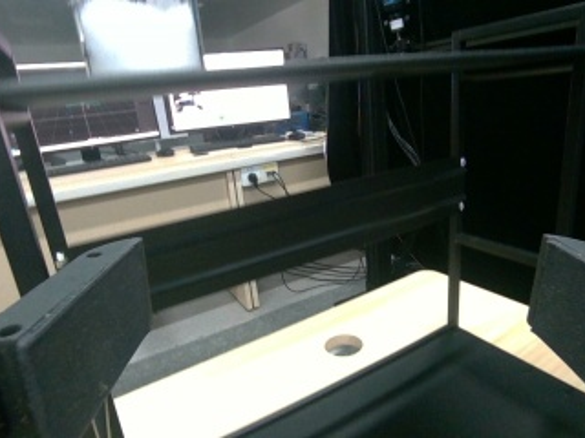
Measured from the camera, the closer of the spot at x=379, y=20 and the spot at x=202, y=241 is the spot at x=202, y=241.
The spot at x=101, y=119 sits 183.8 cm from the camera.
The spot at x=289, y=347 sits 42.5 cm from the camera.
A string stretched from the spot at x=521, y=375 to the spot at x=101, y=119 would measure 193.8 cm.
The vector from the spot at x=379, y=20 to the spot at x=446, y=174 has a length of 111.1 cm.
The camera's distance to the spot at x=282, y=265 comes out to 28.8 cm.
